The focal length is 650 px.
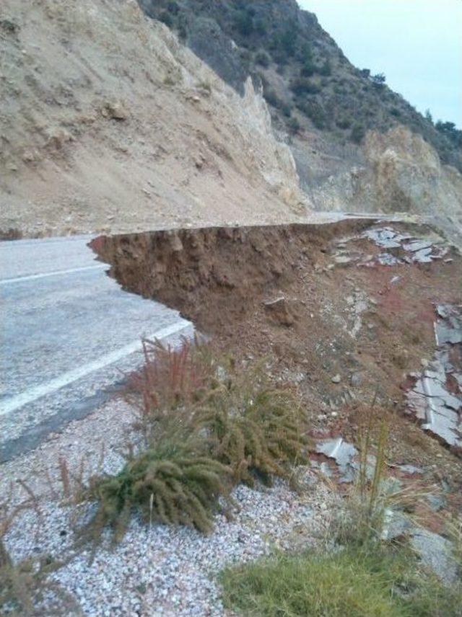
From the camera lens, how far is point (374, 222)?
21.0 metres

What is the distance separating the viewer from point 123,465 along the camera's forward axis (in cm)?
395

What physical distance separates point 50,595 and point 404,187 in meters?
40.4

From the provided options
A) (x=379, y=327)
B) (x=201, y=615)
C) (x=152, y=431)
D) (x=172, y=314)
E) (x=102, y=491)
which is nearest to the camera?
(x=201, y=615)

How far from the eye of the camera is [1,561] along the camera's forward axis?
301 cm

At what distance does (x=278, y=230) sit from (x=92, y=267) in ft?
21.8

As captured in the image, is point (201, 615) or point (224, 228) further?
point (224, 228)

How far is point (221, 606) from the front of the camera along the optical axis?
3.12 m

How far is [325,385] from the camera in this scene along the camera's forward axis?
10.9 metres

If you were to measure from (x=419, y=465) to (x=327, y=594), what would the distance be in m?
5.81

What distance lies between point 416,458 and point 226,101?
21847mm

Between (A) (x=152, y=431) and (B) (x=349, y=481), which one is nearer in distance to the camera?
(A) (x=152, y=431)

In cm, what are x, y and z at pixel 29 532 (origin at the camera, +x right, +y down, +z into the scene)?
(-104, 116, 336)

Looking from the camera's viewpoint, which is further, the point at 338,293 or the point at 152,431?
the point at 338,293

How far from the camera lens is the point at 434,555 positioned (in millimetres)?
4148

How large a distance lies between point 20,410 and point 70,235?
969 cm

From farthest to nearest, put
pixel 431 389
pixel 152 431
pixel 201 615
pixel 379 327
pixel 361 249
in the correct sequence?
pixel 361 249
pixel 379 327
pixel 431 389
pixel 152 431
pixel 201 615

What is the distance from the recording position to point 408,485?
5.11m

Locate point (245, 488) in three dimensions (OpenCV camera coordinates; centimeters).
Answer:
(9, 121, 436)

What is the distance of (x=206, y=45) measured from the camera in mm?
31188

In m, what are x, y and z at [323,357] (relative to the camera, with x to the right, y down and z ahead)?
(1.68, 0.90, 11.85)

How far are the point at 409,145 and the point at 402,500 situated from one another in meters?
42.6

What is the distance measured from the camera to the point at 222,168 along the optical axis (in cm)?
2238
